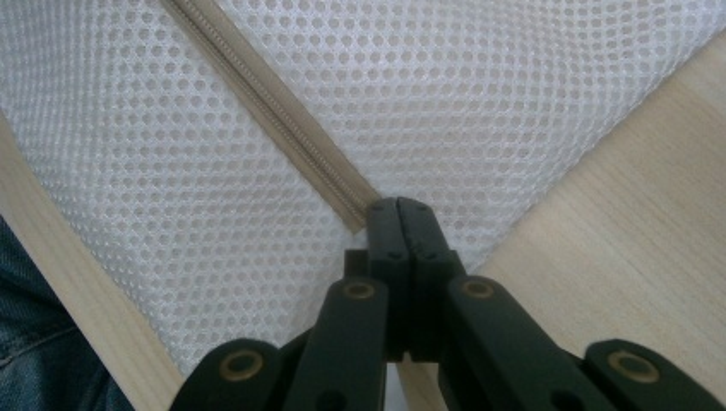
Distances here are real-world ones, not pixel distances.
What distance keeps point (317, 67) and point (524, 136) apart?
6.0cm

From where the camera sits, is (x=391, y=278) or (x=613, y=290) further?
(x=613, y=290)

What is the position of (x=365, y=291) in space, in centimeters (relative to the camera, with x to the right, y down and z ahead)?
(0.1, 1.4, 6.3)

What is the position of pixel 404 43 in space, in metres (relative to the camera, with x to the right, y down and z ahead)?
(0.012, -0.046, 0.105)

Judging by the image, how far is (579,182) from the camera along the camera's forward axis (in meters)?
0.105

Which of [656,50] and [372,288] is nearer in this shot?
[372,288]

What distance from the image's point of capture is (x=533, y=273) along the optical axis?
0.104 metres

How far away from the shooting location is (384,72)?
0.104 metres

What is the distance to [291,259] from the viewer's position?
0.097 m

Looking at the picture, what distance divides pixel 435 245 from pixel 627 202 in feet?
0.220

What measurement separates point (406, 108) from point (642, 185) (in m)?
0.070

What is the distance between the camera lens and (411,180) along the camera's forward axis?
0.318 feet

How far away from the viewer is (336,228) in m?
0.098

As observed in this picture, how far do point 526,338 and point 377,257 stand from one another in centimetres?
2.9

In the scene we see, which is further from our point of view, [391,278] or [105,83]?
[105,83]

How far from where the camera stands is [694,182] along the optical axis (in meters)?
0.101

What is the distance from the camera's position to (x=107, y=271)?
0.379 feet

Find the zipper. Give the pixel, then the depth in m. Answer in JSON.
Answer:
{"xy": [281, 129], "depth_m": 0.099}
